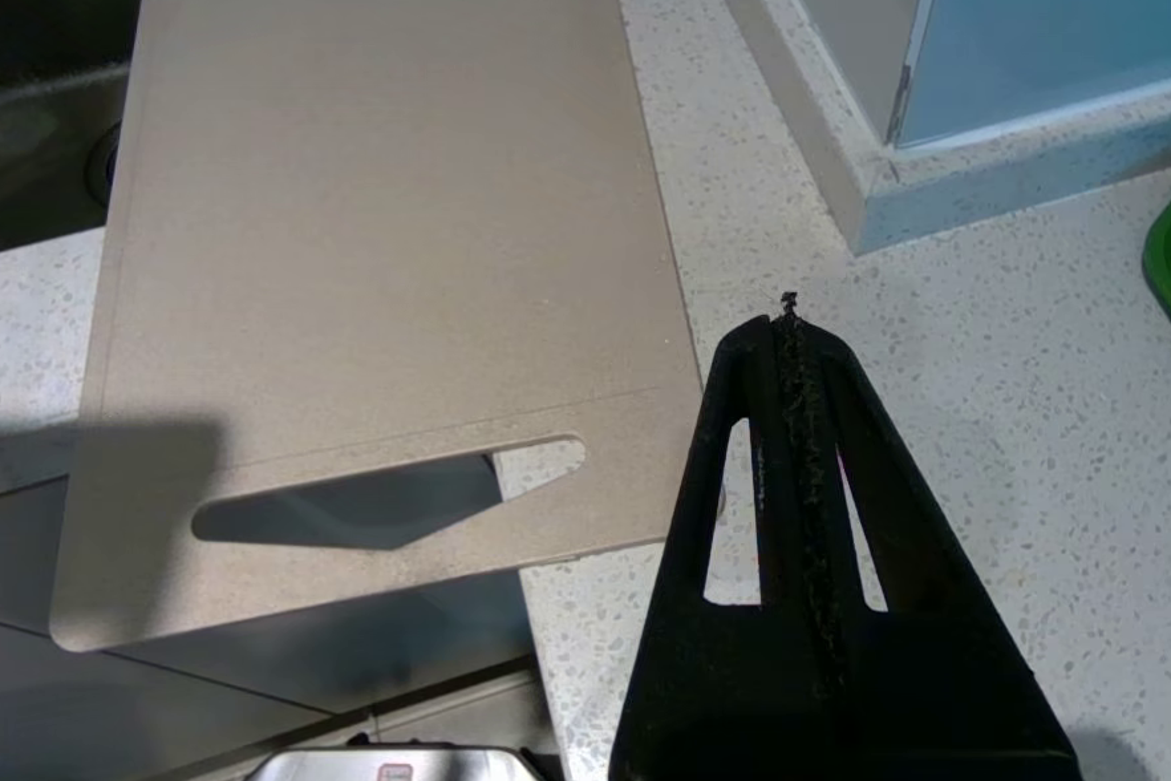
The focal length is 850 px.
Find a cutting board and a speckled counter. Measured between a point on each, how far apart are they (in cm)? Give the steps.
Cutting board: at (380, 226), depth: about 38.9 cm
Speckled counter: at (1017, 452), depth: about 33.6 cm
Difference across the image: about 29.0 cm
Depth difference = 38.9 - 33.6 = 5.3 cm
Straight-line distance = sqrt(difference across the image^2 + depth difference^2) = sqrt(29.0^2 + 5.3^2) = 29.5 cm
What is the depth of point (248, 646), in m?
0.671
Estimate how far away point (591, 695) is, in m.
0.295
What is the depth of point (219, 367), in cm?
35.8
